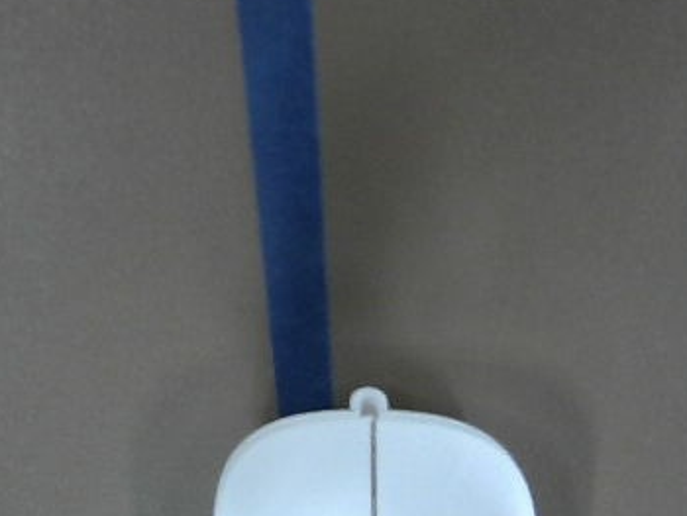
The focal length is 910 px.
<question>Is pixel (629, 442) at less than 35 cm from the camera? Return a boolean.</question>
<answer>True</answer>
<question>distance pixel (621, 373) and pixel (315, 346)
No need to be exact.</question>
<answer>Roughly 5 cm.</answer>
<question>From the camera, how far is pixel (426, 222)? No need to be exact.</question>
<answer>Looks like 14 cm.</answer>
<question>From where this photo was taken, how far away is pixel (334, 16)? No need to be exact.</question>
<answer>I'd say 12 cm.</answer>
